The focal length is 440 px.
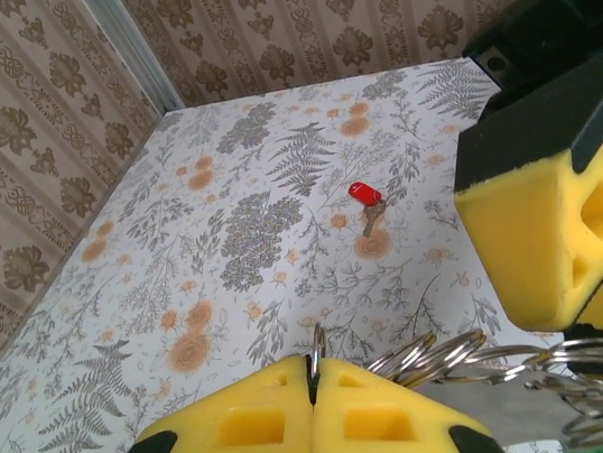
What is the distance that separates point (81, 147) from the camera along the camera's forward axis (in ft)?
2.335

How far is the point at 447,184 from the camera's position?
1.582ft

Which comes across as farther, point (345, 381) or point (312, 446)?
point (345, 381)

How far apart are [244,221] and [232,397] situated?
48.6 cm

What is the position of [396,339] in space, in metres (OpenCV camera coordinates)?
(0.083, 0.099, 0.384)

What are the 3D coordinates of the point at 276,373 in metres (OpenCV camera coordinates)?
(-0.005, 0.028, 0.083)

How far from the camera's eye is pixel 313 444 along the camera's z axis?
0.061 metres

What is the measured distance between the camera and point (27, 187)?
62.4 cm

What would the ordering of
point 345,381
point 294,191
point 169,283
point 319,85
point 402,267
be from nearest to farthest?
point 345,381 → point 402,267 → point 169,283 → point 294,191 → point 319,85

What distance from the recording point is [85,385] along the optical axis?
0.466m

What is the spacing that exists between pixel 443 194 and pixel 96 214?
0.539 metres

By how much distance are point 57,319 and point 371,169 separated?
1.439ft

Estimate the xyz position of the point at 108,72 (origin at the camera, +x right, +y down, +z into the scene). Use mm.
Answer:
(-344, -274, 770)

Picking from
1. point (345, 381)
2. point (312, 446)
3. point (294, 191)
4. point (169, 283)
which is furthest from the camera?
point (294, 191)

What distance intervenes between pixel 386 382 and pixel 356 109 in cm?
59.5

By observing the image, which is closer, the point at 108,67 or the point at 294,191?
the point at 294,191

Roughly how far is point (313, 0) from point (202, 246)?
42.4cm

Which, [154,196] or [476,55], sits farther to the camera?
[154,196]

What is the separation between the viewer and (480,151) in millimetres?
121

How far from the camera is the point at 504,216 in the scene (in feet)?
0.338

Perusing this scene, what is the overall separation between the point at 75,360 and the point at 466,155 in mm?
509

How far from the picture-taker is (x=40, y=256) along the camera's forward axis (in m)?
0.636

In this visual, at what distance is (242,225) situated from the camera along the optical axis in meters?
0.550
